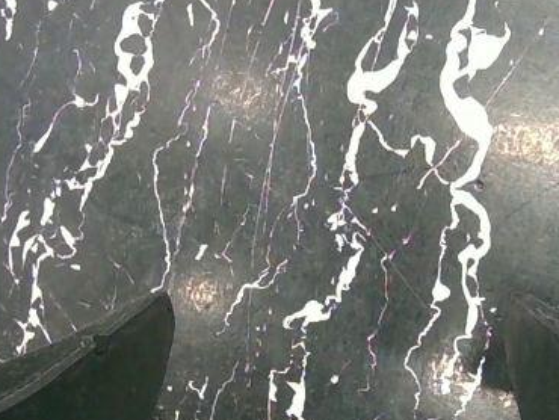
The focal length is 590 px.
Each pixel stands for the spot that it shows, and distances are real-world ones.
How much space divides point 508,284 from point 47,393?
0.179 metres

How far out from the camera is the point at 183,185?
0.955 ft

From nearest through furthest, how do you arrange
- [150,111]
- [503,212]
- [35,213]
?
1. [503,212]
2. [150,111]
3. [35,213]

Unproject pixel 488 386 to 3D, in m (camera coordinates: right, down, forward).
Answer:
(0.082, 0.069, 0.222)

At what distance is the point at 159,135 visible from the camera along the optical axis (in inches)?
11.77

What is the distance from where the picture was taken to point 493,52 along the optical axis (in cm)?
22.8

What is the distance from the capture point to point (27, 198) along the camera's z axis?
1.103 feet

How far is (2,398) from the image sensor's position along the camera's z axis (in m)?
0.085

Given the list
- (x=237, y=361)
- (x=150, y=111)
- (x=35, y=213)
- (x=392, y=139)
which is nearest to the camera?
(x=392, y=139)

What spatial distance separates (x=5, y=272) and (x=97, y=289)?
6.6cm

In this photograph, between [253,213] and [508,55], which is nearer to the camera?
[508,55]

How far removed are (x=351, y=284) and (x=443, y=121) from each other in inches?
3.06

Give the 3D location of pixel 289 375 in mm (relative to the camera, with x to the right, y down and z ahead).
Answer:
(5, 73, 261)

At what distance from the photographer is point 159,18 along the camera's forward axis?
11.92 inches

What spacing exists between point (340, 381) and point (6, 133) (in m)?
0.232

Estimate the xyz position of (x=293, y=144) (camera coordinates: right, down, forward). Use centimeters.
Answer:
(0.7, -2.9, 26.6)

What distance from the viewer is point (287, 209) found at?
265 mm

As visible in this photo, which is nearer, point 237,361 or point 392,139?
point 392,139

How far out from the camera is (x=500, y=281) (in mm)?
222

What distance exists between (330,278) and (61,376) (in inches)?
6.63

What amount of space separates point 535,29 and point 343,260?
120 mm

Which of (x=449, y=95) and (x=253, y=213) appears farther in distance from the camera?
(x=253, y=213)

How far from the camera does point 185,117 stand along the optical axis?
0.292 meters
